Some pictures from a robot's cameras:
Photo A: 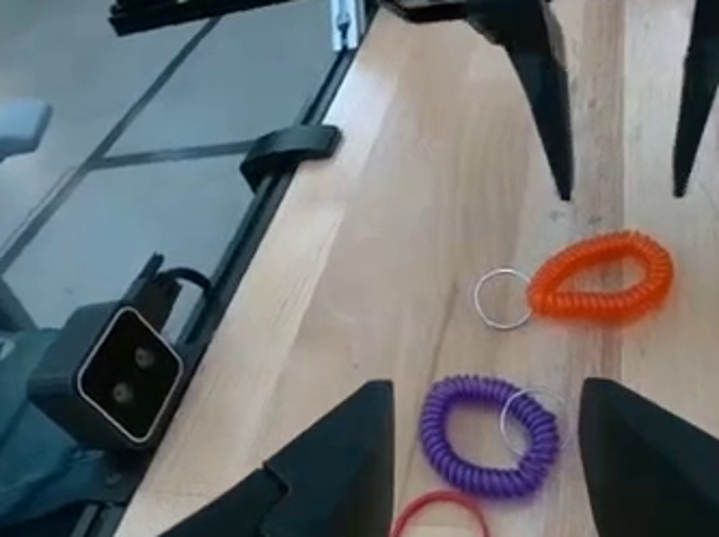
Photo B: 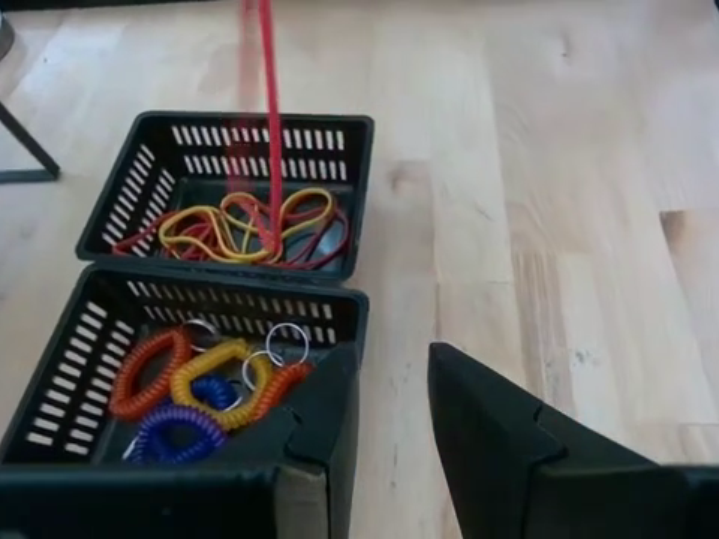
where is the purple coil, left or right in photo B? Left
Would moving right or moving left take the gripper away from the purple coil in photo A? Left
